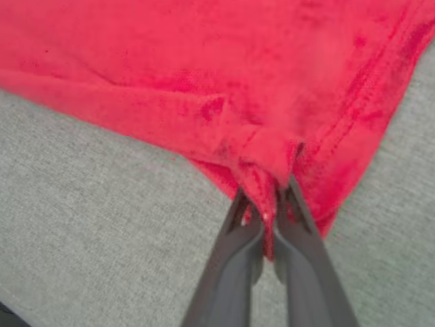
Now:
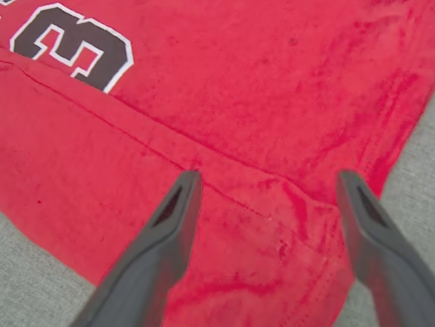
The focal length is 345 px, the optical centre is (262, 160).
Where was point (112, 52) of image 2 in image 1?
out of view
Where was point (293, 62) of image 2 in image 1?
out of view
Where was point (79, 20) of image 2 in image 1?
out of view
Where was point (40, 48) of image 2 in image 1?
out of view
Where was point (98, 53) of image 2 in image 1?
out of view
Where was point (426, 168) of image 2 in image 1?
out of view
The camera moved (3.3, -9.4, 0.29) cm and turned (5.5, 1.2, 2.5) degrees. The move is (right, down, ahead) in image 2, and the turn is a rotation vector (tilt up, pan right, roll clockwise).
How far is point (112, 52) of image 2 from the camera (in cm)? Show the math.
Match in image 1: out of view, so can't triangulate
Depth by eye ≈ 19.4 cm
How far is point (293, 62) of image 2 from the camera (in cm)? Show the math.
Match in image 1: out of view, so can't triangulate
Depth by eye ≈ 18.3 cm
